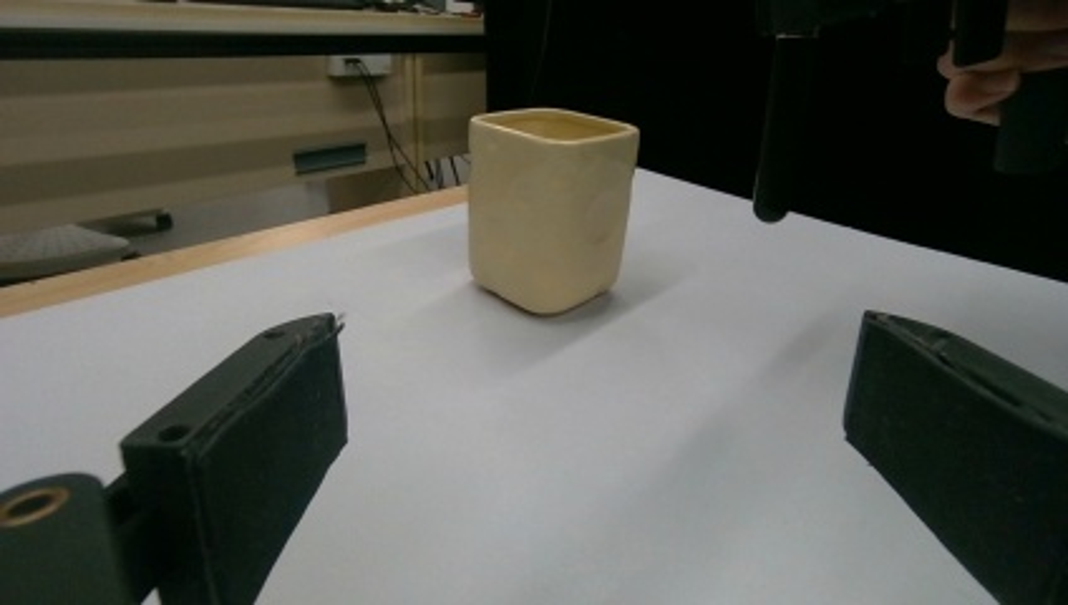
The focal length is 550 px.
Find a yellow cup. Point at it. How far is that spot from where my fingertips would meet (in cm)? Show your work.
Where the fingertips would meet: pixel (581, 338), depth ~ 11.4 cm
Yellow cup: pixel (550, 210), depth ~ 30.3 cm
Forward = object depth - fingertip depth = 30.3 - 11.4 = 18.9 cm
Right of the fingertips ~ -0.1 cm
Down from the fingertips ~ -5.8 cm
Straight-line distance = sqrt(forward**2 + right**2 + down**2) = sqrt(18.9**2 + (-0.1)**2 + (-5.8)**2) = 19.8 cm
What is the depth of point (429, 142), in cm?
166.5
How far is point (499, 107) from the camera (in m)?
1.50
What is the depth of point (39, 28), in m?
0.80
